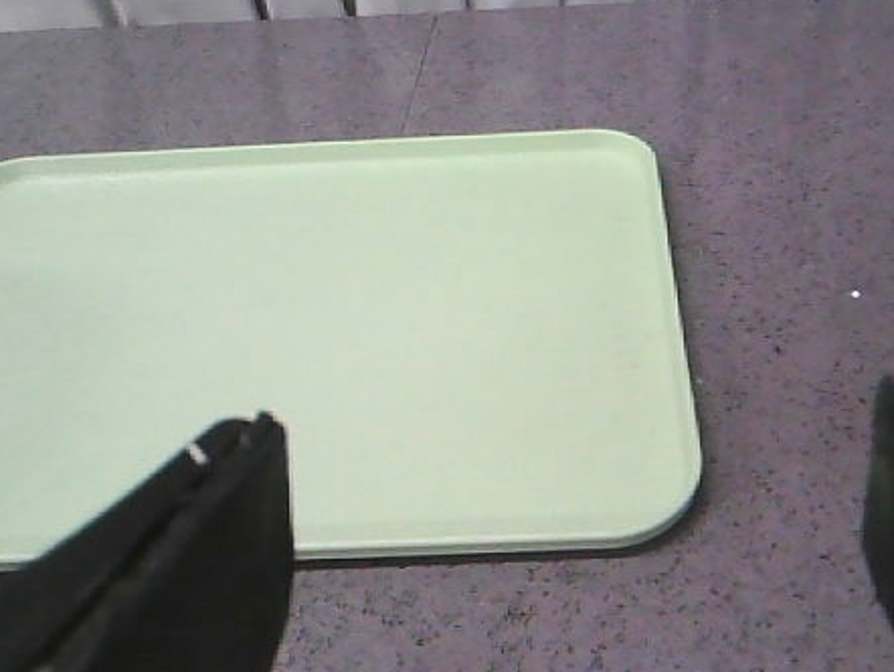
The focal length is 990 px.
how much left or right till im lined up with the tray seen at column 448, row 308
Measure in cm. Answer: left 5.2
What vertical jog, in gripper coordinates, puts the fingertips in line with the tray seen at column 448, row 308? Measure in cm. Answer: down 12.7
